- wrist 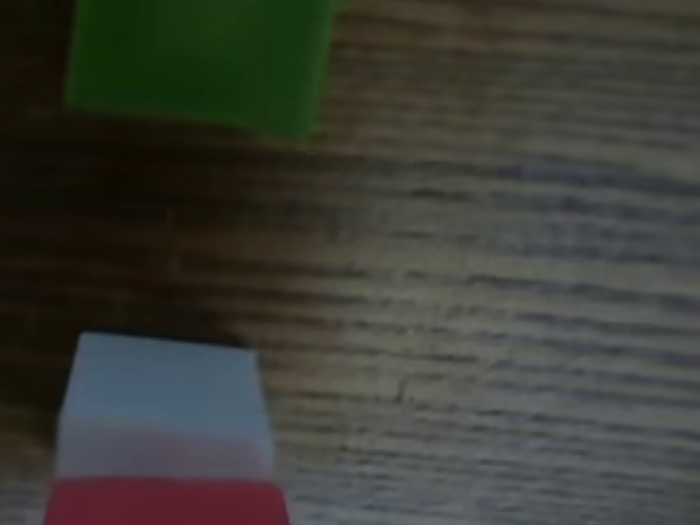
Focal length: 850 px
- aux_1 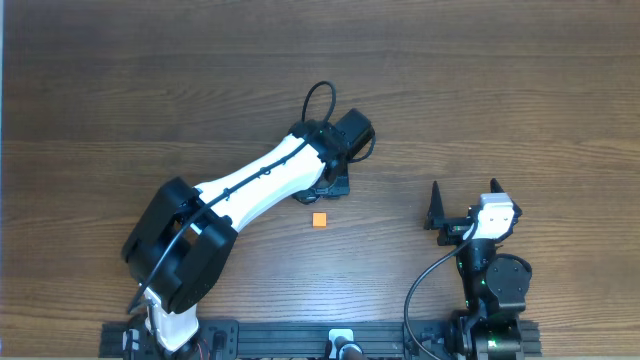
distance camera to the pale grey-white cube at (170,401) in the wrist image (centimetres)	10.4
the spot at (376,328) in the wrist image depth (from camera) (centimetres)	12.7
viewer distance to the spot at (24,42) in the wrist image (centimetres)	10.4
